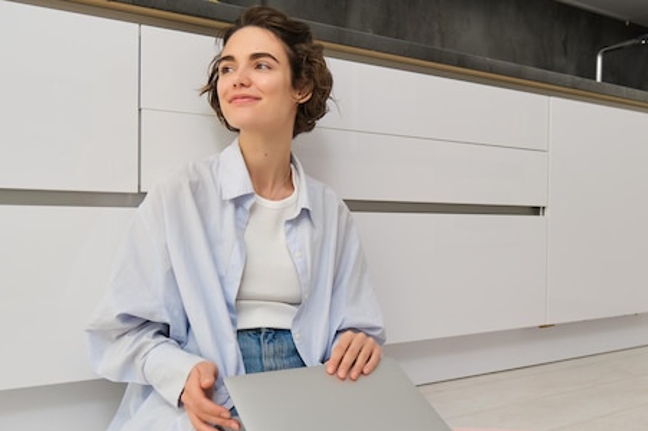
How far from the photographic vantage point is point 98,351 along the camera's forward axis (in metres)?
1.20

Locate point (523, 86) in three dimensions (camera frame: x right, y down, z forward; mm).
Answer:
(632, -407, 2089)

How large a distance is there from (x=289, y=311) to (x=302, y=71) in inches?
18.6

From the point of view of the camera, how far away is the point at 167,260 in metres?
1.17

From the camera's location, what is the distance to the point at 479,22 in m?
2.78

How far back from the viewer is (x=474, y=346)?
2.04 m

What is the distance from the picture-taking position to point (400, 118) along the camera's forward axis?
1783mm

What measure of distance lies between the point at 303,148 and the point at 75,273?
0.58m

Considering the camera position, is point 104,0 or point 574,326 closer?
point 104,0

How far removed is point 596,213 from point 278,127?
1.41 metres

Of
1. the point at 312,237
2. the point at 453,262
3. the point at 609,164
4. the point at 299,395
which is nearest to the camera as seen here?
the point at 299,395

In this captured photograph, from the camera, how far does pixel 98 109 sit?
138 centimetres

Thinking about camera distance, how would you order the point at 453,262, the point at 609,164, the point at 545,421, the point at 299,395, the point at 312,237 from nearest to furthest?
the point at 299,395, the point at 312,237, the point at 545,421, the point at 453,262, the point at 609,164

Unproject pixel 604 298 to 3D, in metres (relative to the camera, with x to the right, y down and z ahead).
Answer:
(0.98, 0.29, 2.27)

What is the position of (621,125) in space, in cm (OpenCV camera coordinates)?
(106, -32, 232)

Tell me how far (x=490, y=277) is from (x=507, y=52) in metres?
1.30

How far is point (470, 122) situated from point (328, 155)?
500mm

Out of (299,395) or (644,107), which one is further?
(644,107)

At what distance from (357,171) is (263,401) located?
2.67 feet

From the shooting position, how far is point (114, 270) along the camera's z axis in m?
1.17

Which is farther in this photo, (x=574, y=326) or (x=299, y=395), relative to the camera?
(x=574, y=326)

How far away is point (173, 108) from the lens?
57.7 inches

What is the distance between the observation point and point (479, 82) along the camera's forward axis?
1999 millimetres
